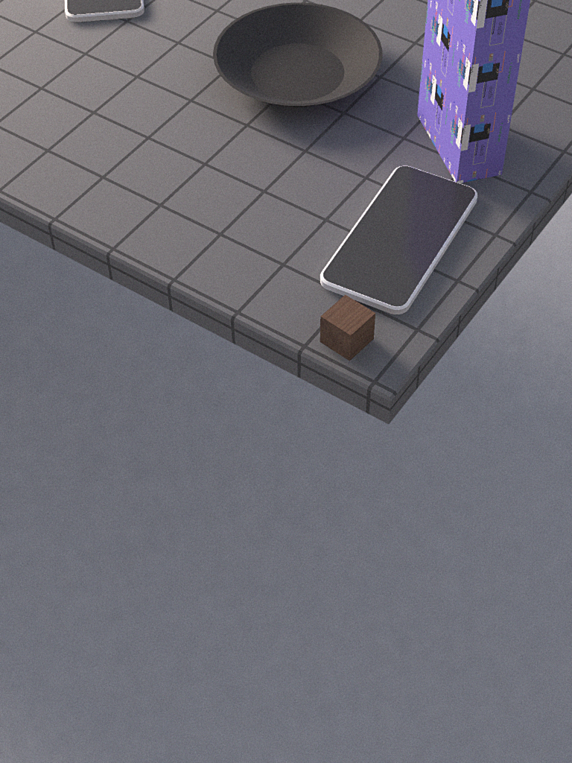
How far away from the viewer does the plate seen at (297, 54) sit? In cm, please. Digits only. 111.8
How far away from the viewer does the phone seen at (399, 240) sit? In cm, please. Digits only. 96.3
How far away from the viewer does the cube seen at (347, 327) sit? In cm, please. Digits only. 88.2
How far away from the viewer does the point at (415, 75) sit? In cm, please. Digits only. 110.4
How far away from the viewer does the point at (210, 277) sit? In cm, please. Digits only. 95.1
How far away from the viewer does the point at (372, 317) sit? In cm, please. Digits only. 88.9
